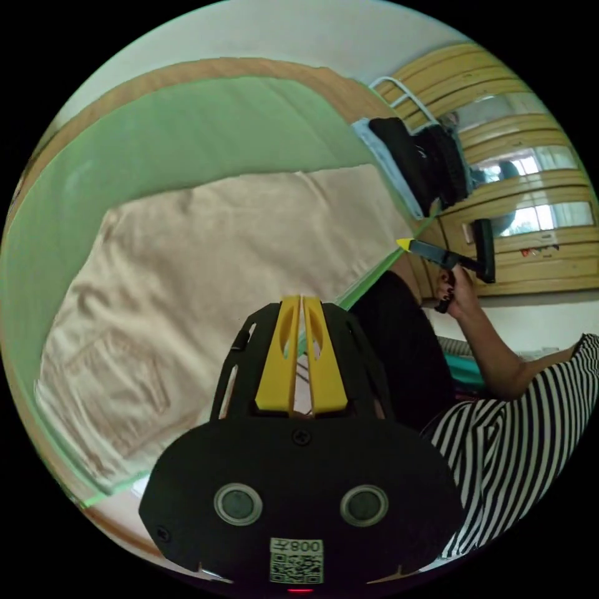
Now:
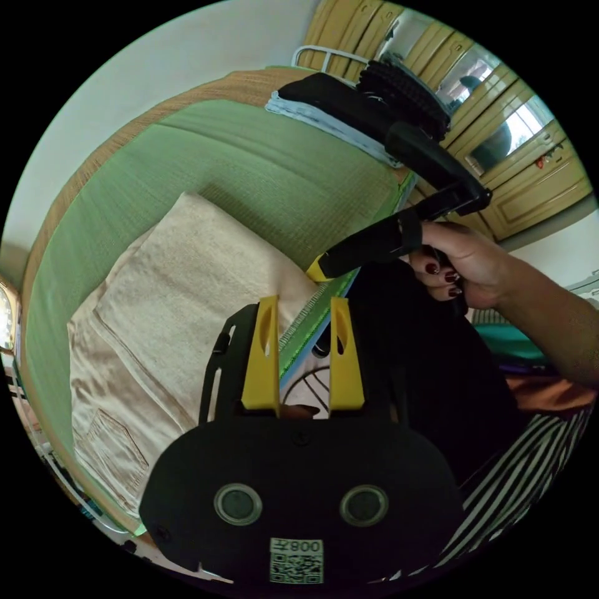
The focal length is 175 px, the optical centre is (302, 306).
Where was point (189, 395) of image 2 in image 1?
hidden
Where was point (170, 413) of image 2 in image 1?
hidden
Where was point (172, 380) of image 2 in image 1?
hidden
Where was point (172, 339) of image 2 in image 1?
hidden
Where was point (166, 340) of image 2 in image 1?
hidden
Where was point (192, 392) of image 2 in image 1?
hidden
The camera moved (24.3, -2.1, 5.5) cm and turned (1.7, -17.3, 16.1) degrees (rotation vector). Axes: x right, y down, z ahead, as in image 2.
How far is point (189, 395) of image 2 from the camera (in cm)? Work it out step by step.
Same point in image 1: hidden, so can't triangulate
Depth ≈ 22.0 cm
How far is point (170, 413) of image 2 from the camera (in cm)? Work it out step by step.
Same point in image 1: hidden, so can't triangulate
Depth ≈ 20.3 cm
